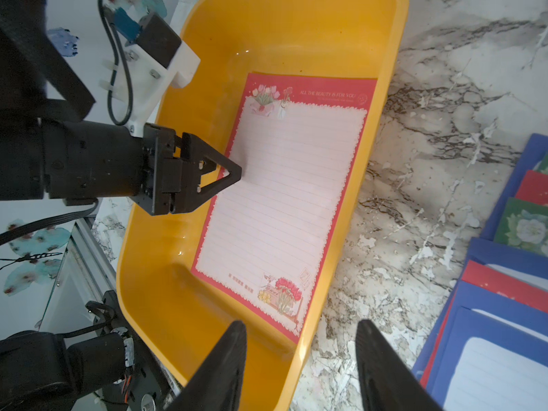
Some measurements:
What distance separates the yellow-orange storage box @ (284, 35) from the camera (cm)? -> Approx. 25.5 centimeters
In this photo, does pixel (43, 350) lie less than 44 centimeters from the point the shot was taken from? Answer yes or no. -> Yes
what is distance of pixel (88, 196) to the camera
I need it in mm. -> Approx. 169 millimeters
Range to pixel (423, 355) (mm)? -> Approx. 172 millimeters
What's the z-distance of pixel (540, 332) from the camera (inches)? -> Approx. 5.3 inches
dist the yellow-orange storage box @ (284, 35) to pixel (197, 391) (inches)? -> Approx. 11.7 inches
